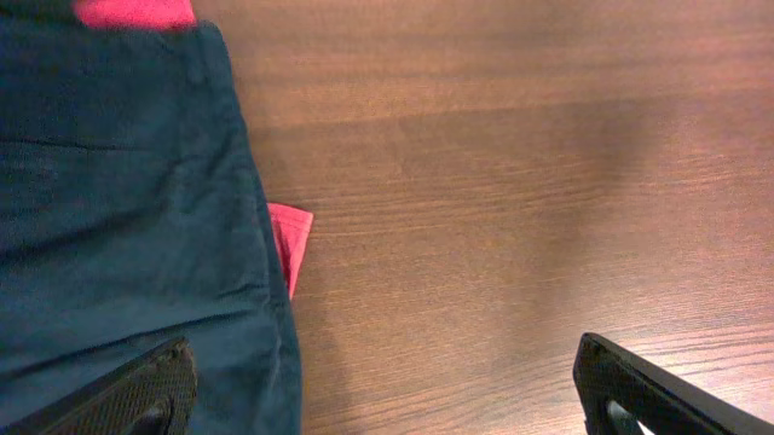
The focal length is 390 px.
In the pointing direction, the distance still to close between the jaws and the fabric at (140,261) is 153 mm.
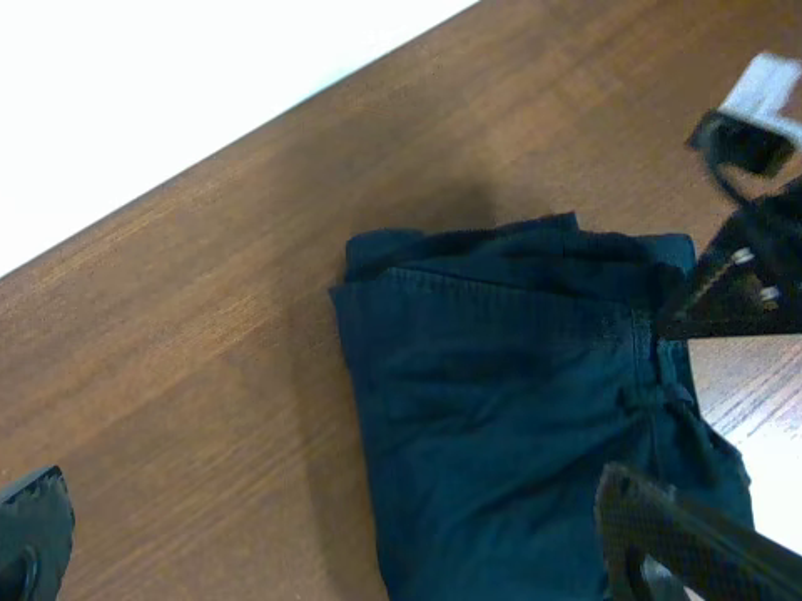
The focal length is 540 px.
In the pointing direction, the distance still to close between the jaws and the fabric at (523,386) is 204 mm.
